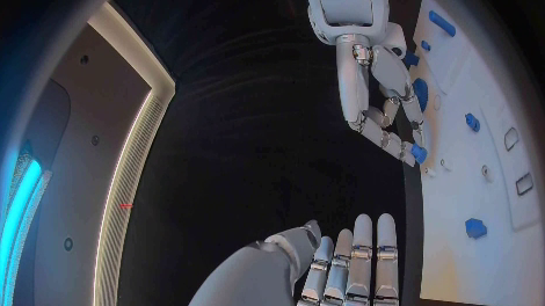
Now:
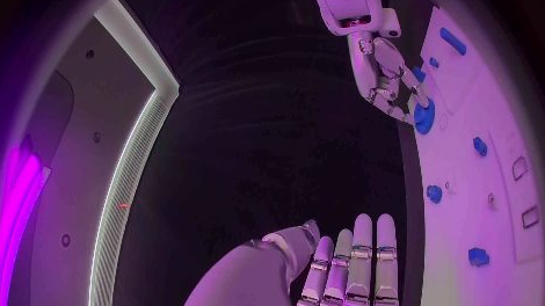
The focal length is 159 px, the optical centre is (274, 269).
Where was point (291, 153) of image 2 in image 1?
[291, 145]
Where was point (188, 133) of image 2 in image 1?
[187, 131]
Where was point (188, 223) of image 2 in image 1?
[190, 219]
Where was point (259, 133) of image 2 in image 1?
[258, 127]
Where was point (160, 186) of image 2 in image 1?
[161, 184]
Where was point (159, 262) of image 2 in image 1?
[163, 260]
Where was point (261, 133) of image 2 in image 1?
[261, 127]
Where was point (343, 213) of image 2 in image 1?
[345, 203]
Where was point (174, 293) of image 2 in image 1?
[179, 290]
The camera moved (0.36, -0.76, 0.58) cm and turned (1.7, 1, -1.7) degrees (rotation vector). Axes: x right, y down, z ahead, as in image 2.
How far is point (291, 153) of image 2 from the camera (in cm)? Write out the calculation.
Same point in image 1: (291, 145)
Lens distortion: too large to triangulate
Depth by eye ≈ 70.6 cm
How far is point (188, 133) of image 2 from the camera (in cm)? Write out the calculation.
Same point in image 1: (187, 131)
Lens distortion: too large to triangulate
Depth by eye ≈ 90.7 cm
